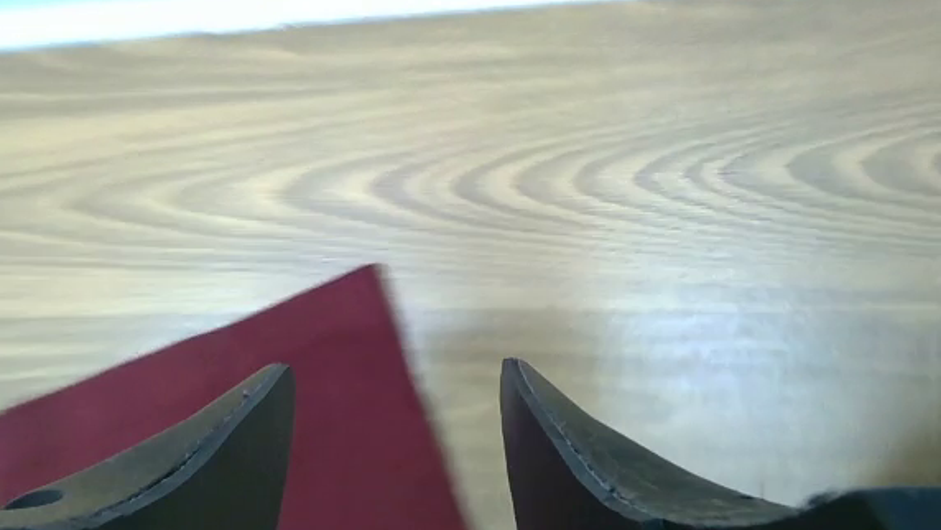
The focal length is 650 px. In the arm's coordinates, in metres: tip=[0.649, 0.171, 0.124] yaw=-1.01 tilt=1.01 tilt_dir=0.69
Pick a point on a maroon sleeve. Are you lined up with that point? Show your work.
Maroon sleeve: pixel (334, 469)
Going straight down, the gripper lands at: (449, 375)
Error right in the picture: about -0.042 m
Error up in the picture: about -0.033 m
Picture right, in the arm's axes = (cos(yaw), sin(yaw)) = (cos(-1.01), sin(-1.01)) = (0.532, -0.847)
Picture up, in the arm's axes = (-sin(yaw), cos(yaw)) = (0.847, 0.532)
Move = error right * picture right + error up * picture up = -0.042 * (0.532, -0.847) + (-0.033) * (0.847, 0.532) = (-0.050, 0.018) m
Goal = tip + move = (0.649, 0.171) + (-0.050, 0.018) = (0.599, 0.189) m
Length of the move = sqrt((-0.050)^2 + 0.018^2) = 0.053 m
Lined up (within 0.02 m)? 0.053 >= 0.02, so no
